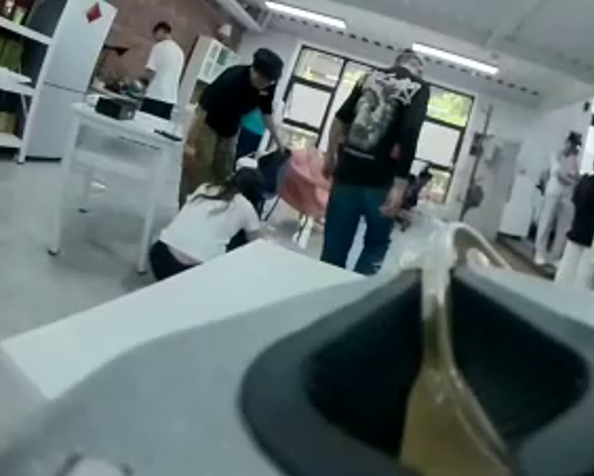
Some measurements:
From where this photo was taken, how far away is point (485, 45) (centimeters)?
Point (485, 45) sits about 274.5 centimeters away.
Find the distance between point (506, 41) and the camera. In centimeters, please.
Somewhere near 265.3 centimeters.
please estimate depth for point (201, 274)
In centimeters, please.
The depth is 62.4 centimeters.
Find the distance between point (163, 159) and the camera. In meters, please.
1.763 meters from the camera.
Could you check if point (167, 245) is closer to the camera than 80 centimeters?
No
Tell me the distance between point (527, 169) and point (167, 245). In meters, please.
Estimated: 4.992 meters.
